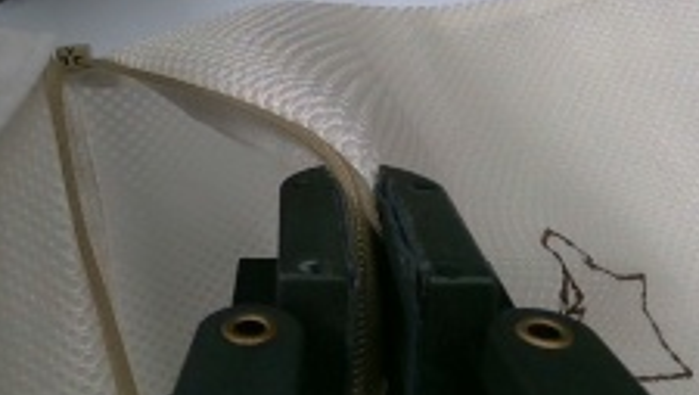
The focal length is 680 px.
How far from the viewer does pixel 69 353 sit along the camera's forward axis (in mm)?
193

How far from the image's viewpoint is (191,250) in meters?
0.20

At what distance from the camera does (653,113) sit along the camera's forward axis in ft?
0.87

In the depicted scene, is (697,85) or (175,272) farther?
(697,85)

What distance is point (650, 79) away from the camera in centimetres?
27.5

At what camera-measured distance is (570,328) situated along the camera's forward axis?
0.237 feet

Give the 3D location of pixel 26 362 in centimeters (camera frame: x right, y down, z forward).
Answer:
(-9.6, 4.9, 19.3)

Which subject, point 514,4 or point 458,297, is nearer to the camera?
point 458,297

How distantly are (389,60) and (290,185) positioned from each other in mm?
185

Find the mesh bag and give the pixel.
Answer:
[625,172]

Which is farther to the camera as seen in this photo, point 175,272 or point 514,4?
point 514,4

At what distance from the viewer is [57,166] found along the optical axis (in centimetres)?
20.7

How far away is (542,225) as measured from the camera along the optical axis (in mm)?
242

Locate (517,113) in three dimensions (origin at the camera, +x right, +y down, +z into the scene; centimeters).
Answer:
(6.5, -3.3, 26.9)

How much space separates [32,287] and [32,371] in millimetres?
25

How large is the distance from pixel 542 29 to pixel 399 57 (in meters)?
0.07

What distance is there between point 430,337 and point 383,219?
0.02 m

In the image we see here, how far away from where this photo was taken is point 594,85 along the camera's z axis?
275mm
